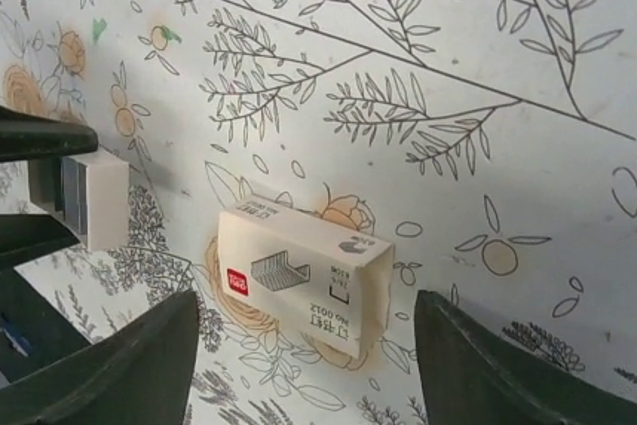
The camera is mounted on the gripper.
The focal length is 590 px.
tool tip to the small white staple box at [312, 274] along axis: 1.5 cm
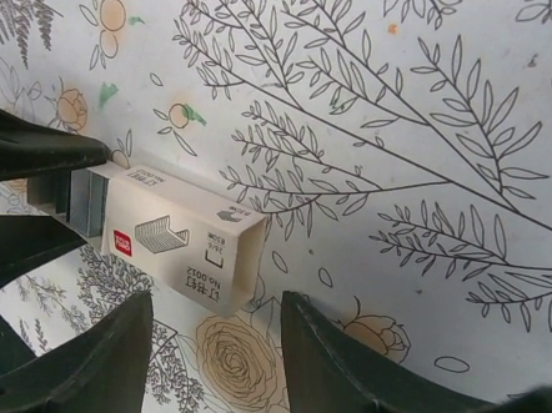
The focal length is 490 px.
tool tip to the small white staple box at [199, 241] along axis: 1.3 cm
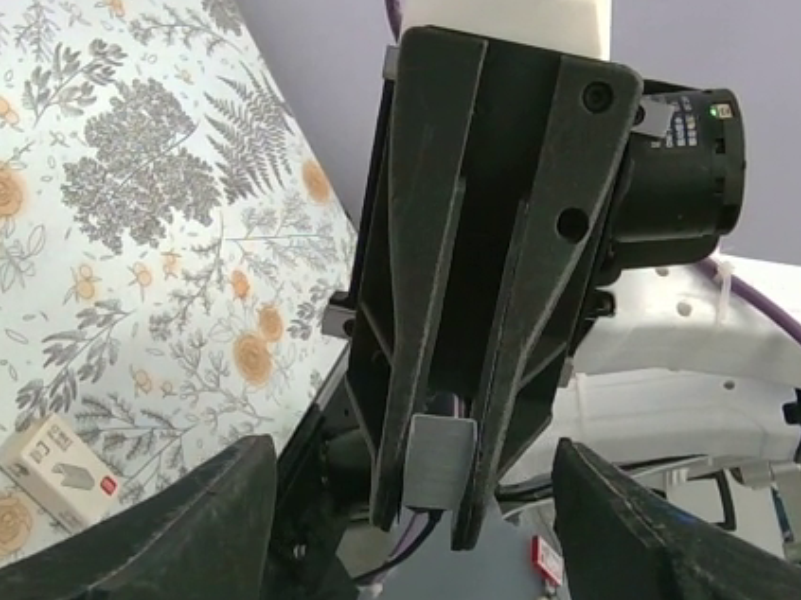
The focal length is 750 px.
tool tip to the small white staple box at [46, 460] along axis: 10.9 cm
